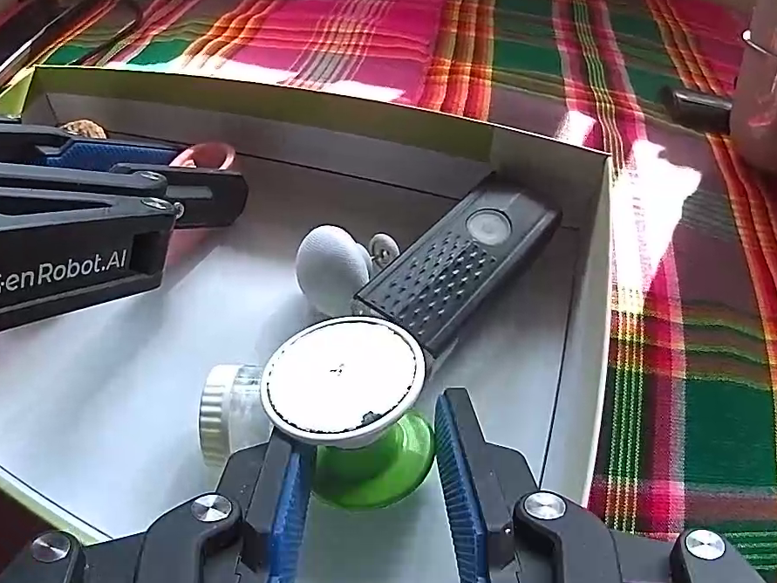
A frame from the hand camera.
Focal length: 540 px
In the picture, would the remote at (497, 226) be moved right or left to get to the white lid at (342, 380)?
=> left
Does the width of the white lid fall short of 0.05 metres?
=> Yes
Image-space vertical direction needed to move the remote onto the white lid: up or down?
=> down
